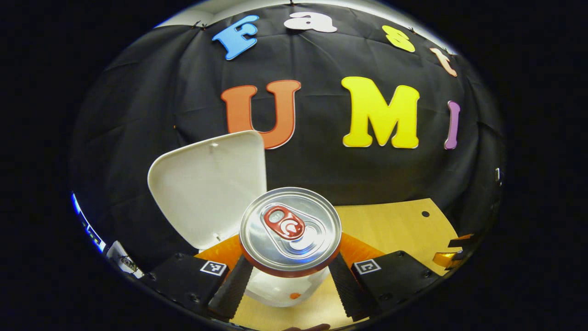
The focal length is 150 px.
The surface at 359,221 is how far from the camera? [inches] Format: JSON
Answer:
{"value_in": 20.8}
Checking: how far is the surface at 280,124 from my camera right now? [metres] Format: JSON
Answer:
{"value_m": 0.474}
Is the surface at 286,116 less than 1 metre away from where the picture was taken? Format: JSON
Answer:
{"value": true}
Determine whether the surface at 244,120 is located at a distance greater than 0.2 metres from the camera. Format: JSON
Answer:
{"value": true}
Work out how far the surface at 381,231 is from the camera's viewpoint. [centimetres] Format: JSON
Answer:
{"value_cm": 45.7}
